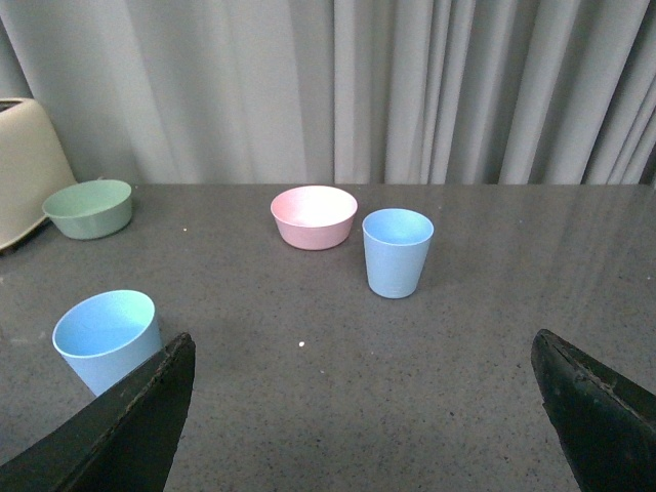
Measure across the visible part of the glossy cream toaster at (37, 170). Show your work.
Actual size ≈ 19.3 cm
Edge pixels: (37, 103), (37, 226)
Size in pixels = 226 - 103 = 123 px
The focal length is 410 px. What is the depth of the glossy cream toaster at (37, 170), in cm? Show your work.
Distance from the camera = focal length × actual size / size in pixels = 410 × 19.3 / 123 = 64.3 cm
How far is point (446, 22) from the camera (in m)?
0.56
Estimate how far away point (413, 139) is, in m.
0.67
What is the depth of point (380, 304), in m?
0.46
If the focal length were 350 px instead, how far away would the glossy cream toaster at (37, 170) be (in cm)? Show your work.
Distance from the camera = focal length × actual size / size in pixels = 350 × 19.3 / 123 = 54.9 cm
